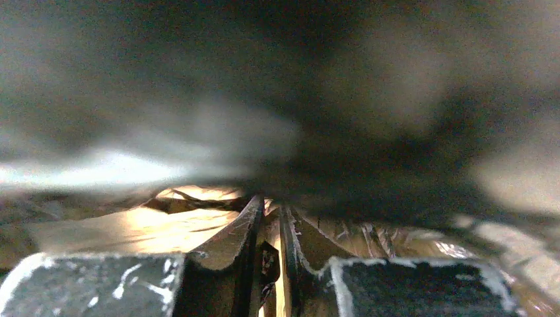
The range from the camera to point <435, 291> is 3.1 cm.
The range from the camera to point <177, 285> is 3.7 cm.
The range from the camera to point <309, 255> is 7.3 cm.
The range from the camera to point <339, 292> is 3.9 cm.
The range from the camera to point <238, 281> is 6.8 cm.
The range from the camera to point <29, 268> is 3.3 cm.
The estimated distance from point <177, 285> to point <238, 281> is 3.4 cm.
